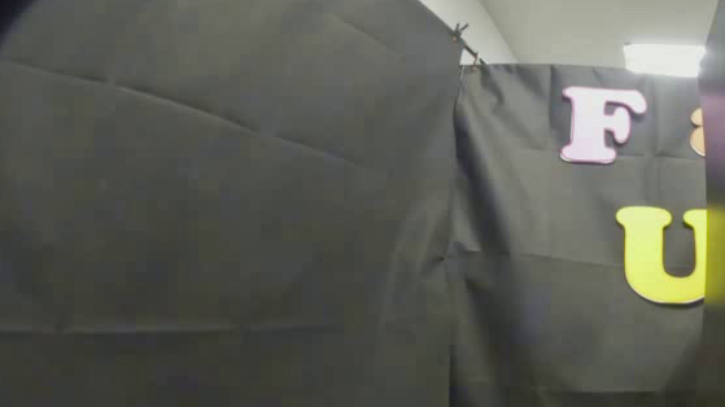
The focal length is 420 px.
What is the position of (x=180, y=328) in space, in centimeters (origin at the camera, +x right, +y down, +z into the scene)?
(-30.1, 19.3, 58.5)

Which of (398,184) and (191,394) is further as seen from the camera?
(398,184)

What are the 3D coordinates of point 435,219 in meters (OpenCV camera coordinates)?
(0.202, 0.052, 1.143)

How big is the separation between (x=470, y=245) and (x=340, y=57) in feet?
2.21

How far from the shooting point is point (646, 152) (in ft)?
3.55

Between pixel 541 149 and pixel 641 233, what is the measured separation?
44.1 centimetres

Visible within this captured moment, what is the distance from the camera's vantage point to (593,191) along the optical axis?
1091 mm

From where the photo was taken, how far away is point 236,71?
0.73m

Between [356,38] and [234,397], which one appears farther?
[356,38]

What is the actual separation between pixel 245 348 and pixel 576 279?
824 mm

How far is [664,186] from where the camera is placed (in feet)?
3.29

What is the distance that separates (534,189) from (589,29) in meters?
2.41

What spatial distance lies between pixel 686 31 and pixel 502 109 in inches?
92.43

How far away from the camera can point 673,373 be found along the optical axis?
0.73 m

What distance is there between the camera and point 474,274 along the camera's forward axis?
42.94 inches

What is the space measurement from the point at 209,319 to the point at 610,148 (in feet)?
4.03

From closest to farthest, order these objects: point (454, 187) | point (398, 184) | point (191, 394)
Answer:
point (191, 394)
point (398, 184)
point (454, 187)

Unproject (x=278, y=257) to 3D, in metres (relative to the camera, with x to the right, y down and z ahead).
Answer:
(-0.160, 0.104, 0.757)

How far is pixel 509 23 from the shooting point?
287.4cm

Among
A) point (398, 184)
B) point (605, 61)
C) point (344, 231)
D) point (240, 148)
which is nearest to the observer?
point (240, 148)

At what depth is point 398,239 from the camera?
40.20 inches

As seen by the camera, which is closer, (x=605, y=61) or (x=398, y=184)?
(x=398, y=184)

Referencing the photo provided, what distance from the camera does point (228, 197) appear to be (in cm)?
70.0
